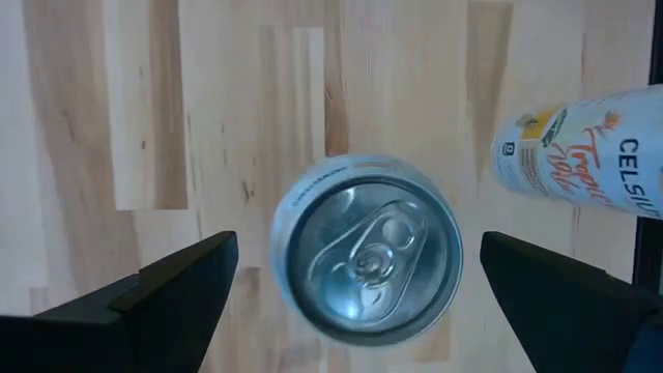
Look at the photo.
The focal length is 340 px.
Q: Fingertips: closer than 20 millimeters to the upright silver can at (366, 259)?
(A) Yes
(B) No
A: (A) Yes
